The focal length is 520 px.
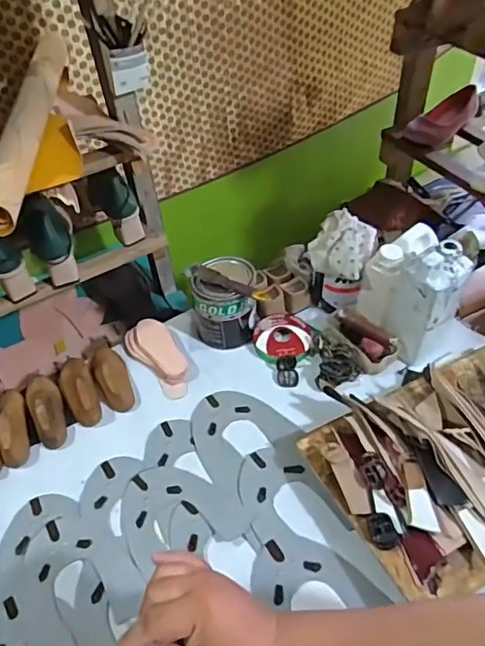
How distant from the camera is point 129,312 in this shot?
45.09 inches

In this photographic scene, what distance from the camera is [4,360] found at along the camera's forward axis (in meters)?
1.086

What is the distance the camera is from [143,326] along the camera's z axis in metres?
0.919

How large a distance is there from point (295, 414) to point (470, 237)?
0.611 m

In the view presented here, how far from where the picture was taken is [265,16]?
115.3cm

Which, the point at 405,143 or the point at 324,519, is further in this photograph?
the point at 405,143

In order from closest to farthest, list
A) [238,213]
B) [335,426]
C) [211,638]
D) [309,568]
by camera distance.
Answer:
[211,638]
[309,568]
[335,426]
[238,213]

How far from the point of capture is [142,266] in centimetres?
126.2

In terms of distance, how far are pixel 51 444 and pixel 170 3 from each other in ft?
2.905

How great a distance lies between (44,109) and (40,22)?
0.278m

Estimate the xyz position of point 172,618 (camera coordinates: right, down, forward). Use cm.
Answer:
(-5.5, 22.9, 41.0)

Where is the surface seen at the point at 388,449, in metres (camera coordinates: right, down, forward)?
(0.192, 0.167, 0.696)

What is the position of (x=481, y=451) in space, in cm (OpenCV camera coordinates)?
(31.1, 16.7, 69.2)

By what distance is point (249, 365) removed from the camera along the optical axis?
89.1 centimetres

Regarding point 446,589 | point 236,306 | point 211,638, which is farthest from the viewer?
point 236,306

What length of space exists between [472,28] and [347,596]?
88.9cm

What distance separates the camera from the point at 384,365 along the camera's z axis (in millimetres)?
836

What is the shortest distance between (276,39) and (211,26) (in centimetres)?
18.5

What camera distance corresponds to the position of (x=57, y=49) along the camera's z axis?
2.863ft

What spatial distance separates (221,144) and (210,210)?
0.188 meters

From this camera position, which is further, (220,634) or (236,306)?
(236,306)

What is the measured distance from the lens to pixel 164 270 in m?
1.132
